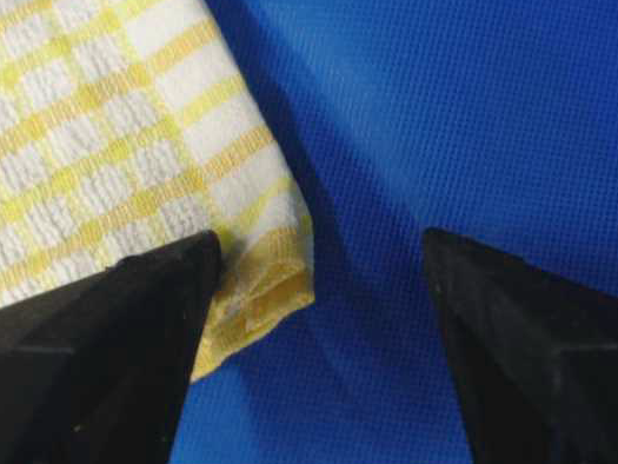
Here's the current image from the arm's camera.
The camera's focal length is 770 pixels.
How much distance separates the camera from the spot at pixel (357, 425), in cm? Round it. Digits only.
17
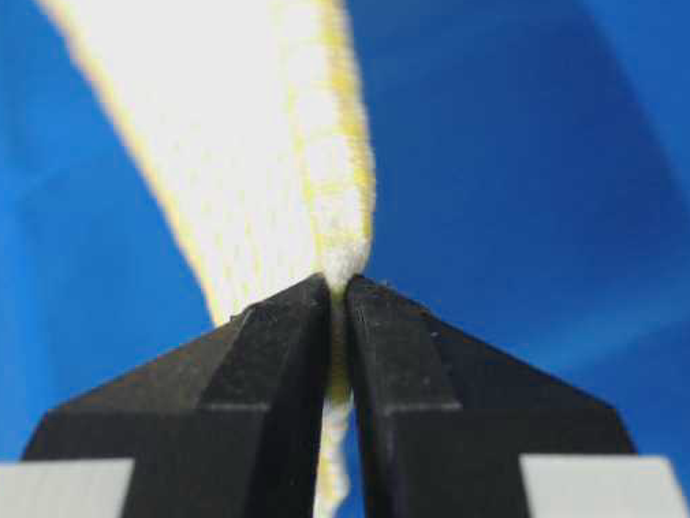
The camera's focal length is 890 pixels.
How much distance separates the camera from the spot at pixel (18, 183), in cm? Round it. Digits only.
34
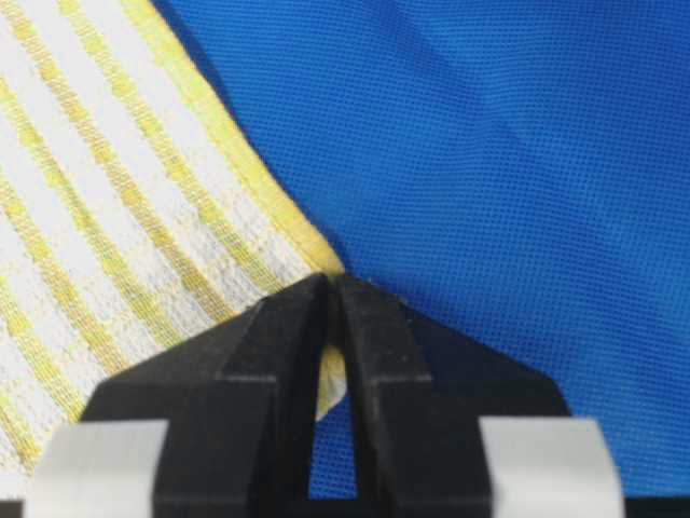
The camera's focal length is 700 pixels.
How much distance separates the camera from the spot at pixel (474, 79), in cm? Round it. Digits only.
17
